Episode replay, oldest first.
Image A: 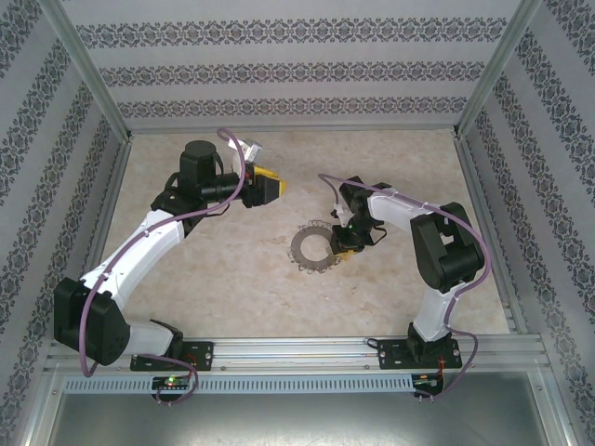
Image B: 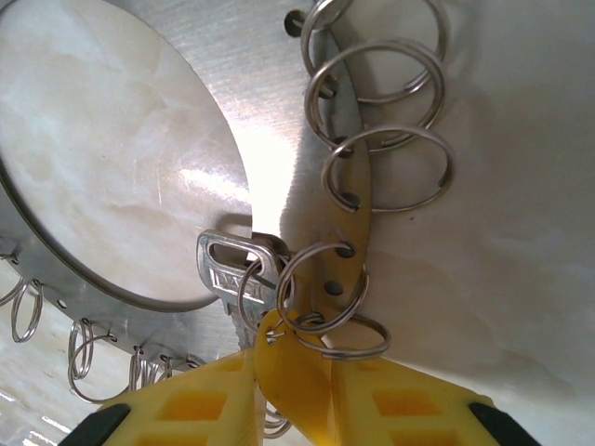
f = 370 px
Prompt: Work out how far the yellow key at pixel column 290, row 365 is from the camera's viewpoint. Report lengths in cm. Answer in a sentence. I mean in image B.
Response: Looking through the camera, the yellow key at pixel column 290, row 365 is about 8.0 cm away.

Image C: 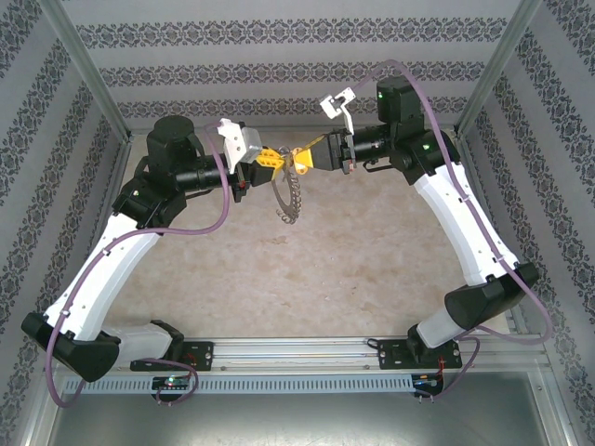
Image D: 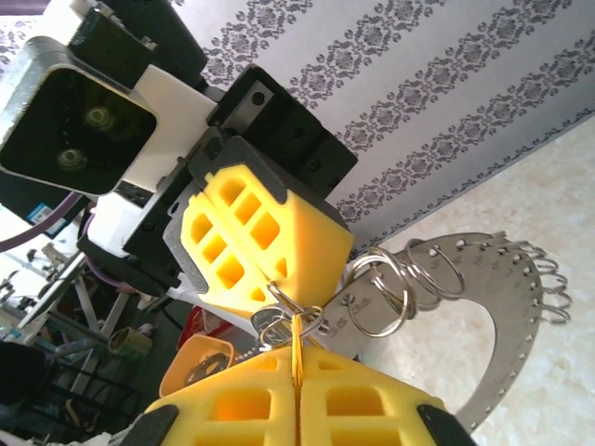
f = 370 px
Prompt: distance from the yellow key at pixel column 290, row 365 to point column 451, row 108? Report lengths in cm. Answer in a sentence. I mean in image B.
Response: Between the yellow key at pixel column 290, row 365 and point column 451, row 108, the distance is 6.1 cm.

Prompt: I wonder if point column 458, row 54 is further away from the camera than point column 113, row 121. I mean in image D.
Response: Yes.

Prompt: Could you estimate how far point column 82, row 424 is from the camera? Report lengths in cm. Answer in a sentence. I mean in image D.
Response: The estimated depth of point column 82, row 424 from the camera is 267.8 cm.

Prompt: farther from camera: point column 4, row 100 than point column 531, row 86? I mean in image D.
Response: No.

